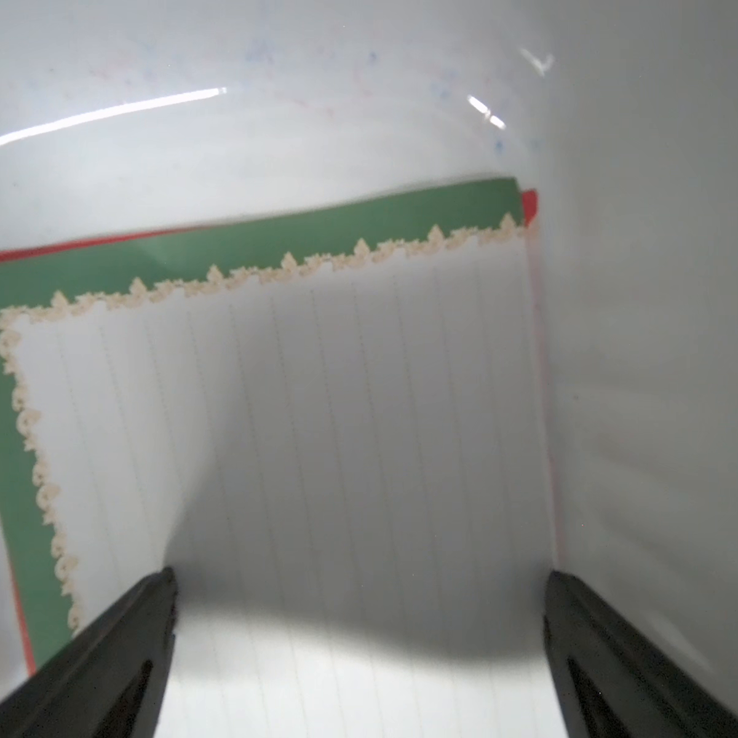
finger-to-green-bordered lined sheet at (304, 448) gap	1.4 inches
